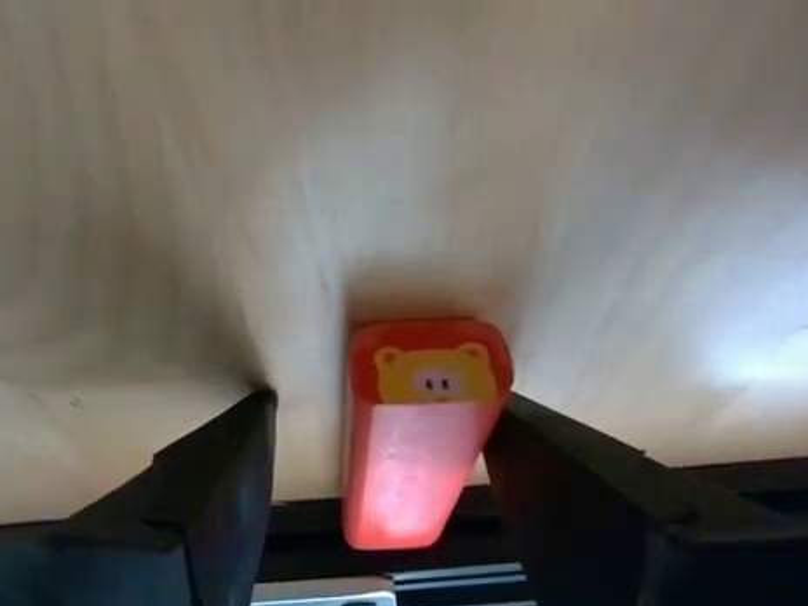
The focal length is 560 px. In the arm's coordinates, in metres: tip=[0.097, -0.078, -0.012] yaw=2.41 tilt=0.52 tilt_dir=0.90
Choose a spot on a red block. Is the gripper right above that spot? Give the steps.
Red block: pixel (417, 427)
Spot straight below the gripper: (378, 411)
Offset right in the image ≈ 0.004 m
Offset up in the image ≈ 0.018 m, after correcting for the viewing angle (in raw pixels, the point is below the landing spot)
Image right, in the arm's axes = (cos(yaw), sin(yaw)) = (cos(2.41), sin(2.41)) = (-0.744, 0.668)
Image up, in the arm's axes = (-sin(yaw), cos(yaw)) = (-0.668, -0.744)
Move = offset right · image right + offset up · image up = 0.004 · (-0.744, 0.668) + 0.018 · (-0.668, -0.744) = (-0.015, -0.011) m
Target = tip + move = (0.097, -0.078) + (-0.015, -0.011) = (0.082, -0.089) m
Distance to move = √((-0.015)² + (-0.011)²) = 0.019 m
Lined up (within 0.02 m)? 0.019 < 0.02, so yes
